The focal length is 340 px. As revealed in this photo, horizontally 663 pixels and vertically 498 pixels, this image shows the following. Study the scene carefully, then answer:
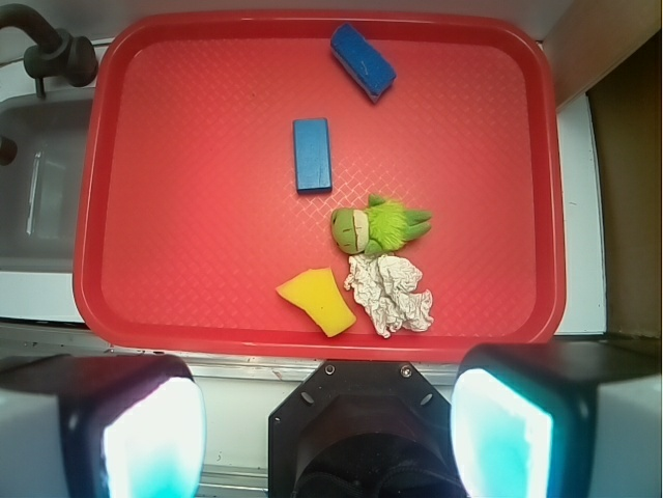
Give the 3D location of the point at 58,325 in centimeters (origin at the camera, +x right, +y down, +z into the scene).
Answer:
(-23.2, 6.4, 29.4)

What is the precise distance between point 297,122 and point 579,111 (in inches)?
10.40

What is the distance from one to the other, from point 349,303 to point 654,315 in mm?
242

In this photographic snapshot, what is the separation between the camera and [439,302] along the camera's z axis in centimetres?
28.3

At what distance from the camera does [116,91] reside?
302 mm

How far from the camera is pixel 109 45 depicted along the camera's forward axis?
0.983ft

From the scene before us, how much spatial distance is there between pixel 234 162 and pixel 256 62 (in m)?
0.10

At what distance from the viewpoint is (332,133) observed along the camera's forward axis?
0.30 meters

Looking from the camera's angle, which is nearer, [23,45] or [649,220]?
[649,220]

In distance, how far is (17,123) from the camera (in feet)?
1.02

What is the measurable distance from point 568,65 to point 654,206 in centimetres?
13.5

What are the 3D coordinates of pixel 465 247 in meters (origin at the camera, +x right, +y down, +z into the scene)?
(0.128, -0.006, 0.287)

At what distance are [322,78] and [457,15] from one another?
0.444 ft

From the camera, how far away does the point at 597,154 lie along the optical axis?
0.974ft

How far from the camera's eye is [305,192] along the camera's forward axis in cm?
29.0

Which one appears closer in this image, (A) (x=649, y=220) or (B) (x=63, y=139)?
(A) (x=649, y=220)

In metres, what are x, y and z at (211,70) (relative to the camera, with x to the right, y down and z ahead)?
(-0.095, -0.168, 0.306)

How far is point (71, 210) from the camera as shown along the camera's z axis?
0.986ft

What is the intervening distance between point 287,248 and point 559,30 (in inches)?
12.07

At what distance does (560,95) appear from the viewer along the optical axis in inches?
11.00
